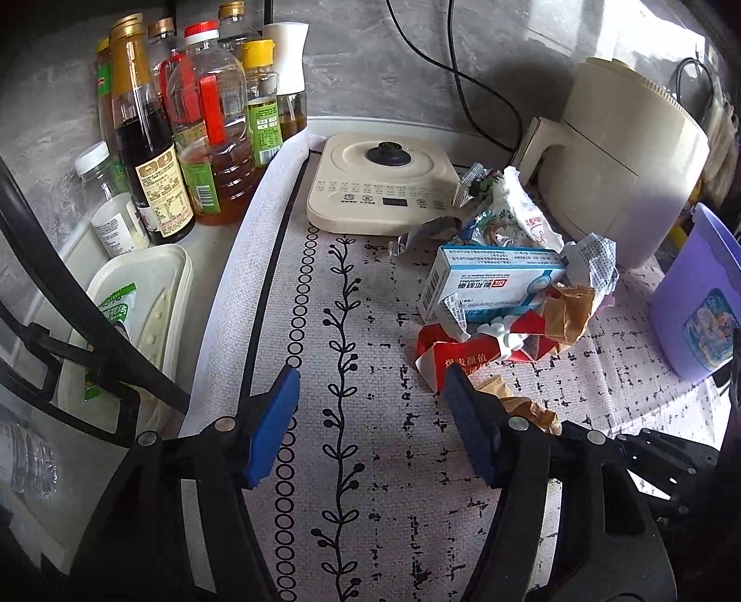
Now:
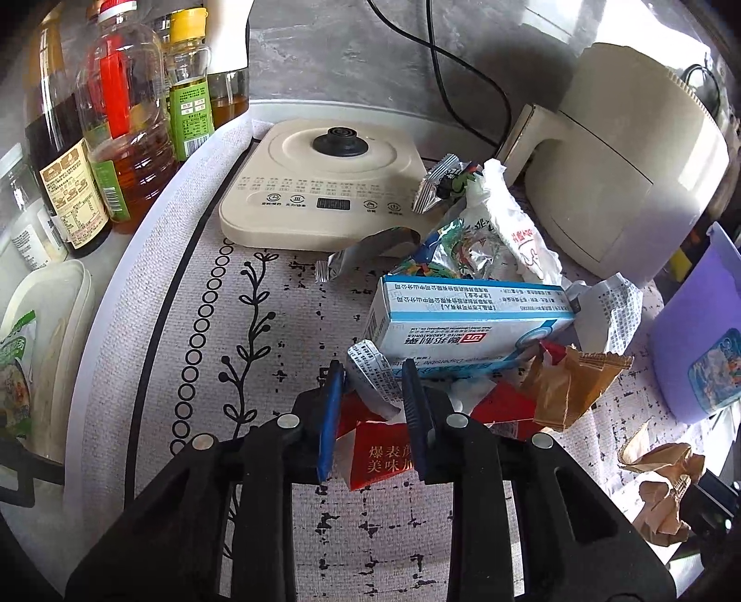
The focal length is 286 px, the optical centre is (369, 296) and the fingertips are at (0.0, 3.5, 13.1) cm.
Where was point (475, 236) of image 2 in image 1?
[500, 223]
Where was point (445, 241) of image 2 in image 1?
[479, 226]
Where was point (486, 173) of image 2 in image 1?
[506, 177]
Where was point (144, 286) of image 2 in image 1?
[249, 262]
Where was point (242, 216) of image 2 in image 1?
[328, 211]
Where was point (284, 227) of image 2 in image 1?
[360, 218]
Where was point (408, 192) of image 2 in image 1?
[447, 193]
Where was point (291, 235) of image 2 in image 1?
[367, 223]
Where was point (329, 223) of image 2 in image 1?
[393, 215]
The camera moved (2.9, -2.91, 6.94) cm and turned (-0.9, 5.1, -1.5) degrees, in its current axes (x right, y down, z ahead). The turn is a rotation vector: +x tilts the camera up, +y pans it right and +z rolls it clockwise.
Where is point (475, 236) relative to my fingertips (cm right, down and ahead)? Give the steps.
In image 1: (500, 223)
Lens distortion: too large to triangulate
Depth: about 15.9 cm
Right of the camera: about 6.3 cm
Down from the camera: about -3.6 cm
Offset = (right, down, depth) - fingertips = (6.3, -3.6, 15.9) - (0.0, 3.5, 13.1) = (6.3, -7.1, 2.8) cm
Would the fingertips close on that exact spot? no
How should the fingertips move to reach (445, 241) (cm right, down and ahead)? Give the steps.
In image 1: (479, 226)
Lens distortion: too large to triangulate
Depth: about 16.2 cm
Right of the camera = (x - centre x) * depth / focal length = (445 - 369) * 16.2 / 286 = 4.3 cm
Down from the camera = (y - centre y) * depth / focal length = (241 - 296) * 16.2 / 286 = -3.1 cm
Offset = (right, down, depth) - fingertips = (4.3, -3.1, 16.2) - (0.0, 3.5, 13.1) = (4.3, -6.6, 3.1) cm
Would the fingertips close on that exact spot? no
